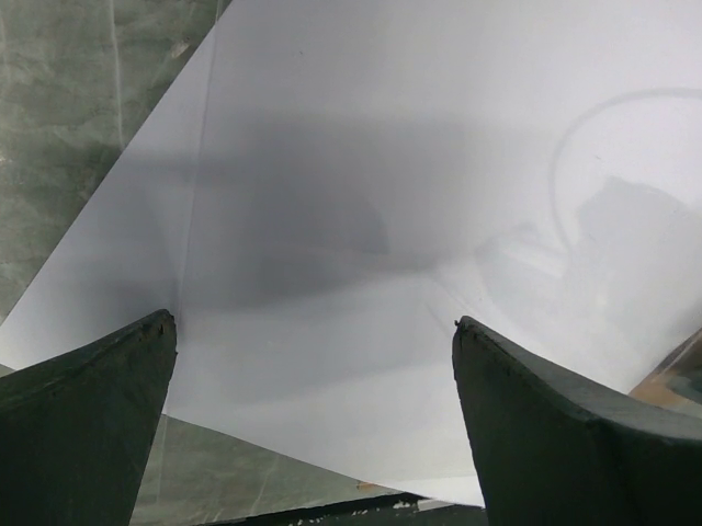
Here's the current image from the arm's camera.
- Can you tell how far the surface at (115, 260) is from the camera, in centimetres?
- ~13.5 centimetres
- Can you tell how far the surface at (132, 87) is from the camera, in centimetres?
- ~11.4 centimetres
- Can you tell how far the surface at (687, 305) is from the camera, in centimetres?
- ~26.7 centimetres
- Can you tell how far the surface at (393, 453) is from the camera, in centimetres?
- ~24.1 centimetres
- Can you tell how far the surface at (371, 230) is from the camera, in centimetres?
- ~16.3 centimetres
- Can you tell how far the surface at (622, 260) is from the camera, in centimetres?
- ~22.4 centimetres
